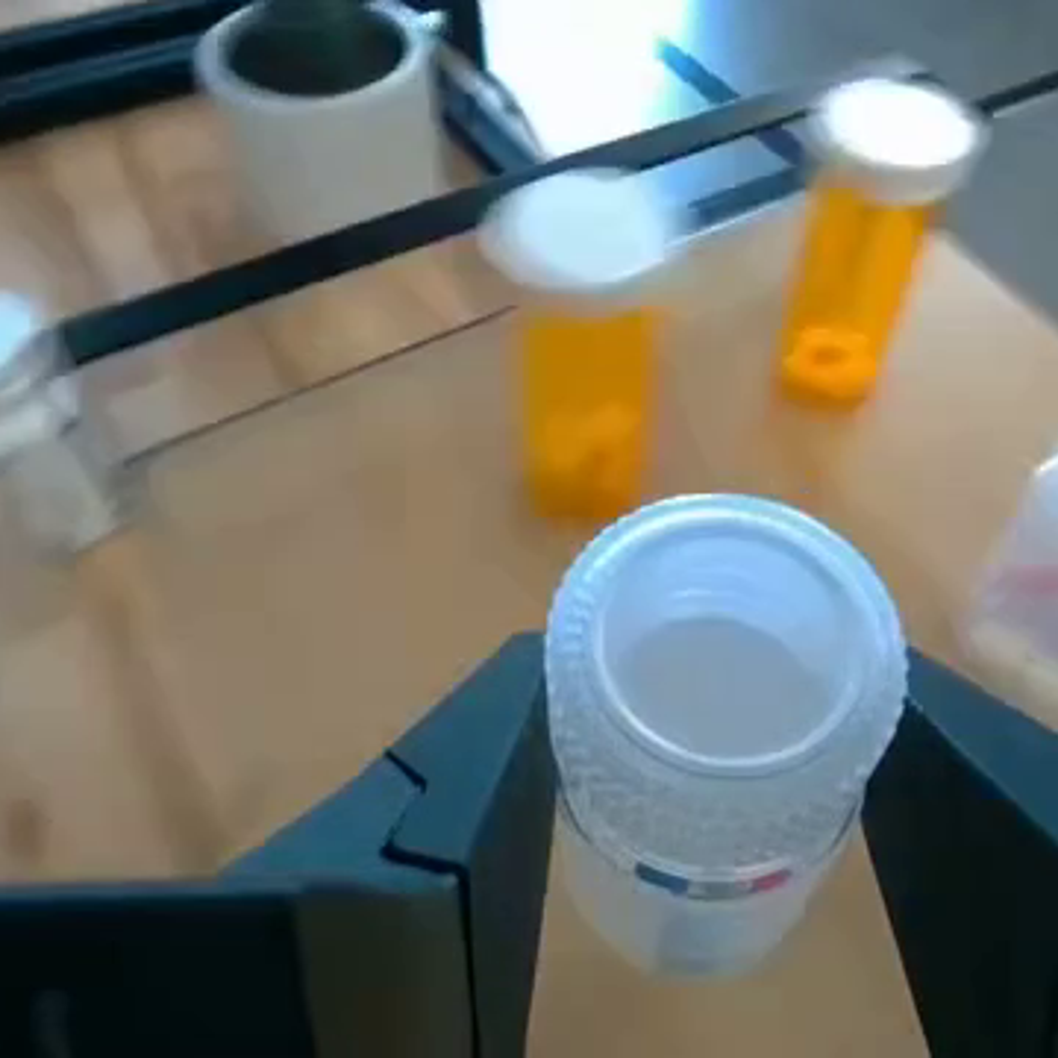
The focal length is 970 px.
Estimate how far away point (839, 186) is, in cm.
16.3
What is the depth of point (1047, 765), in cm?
7.5
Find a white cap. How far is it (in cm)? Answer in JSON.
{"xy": [897, 133], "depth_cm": 15.8}
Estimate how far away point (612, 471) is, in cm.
17.9
